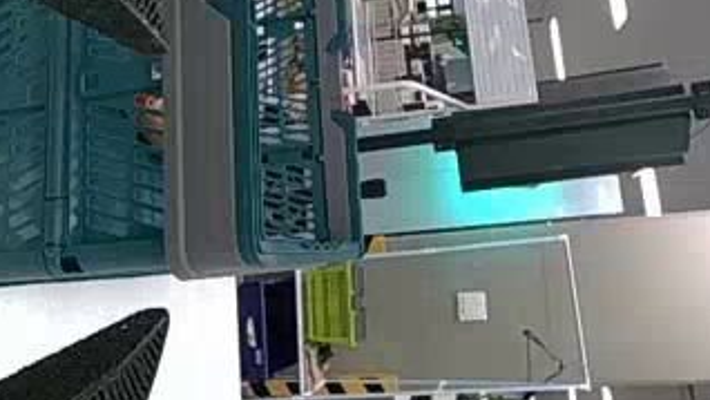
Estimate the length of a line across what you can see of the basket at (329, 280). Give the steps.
Real span ≈ 20.1 cm
Opposite edges: (306, 306), (353, 306)
Span in pixels = 353 - 306 = 47 px
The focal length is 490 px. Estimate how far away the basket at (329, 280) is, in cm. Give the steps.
Depth = focal length × real span / span in pixels = 490 × 20.1 / 47 = 209.6 cm
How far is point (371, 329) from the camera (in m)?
2.285
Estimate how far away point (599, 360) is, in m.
2.054
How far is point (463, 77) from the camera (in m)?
9.090
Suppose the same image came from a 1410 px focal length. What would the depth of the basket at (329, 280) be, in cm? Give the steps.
Depth = focal length × real span / span in pixels = 1410 × 20.1 / 47 = 603.0 cm
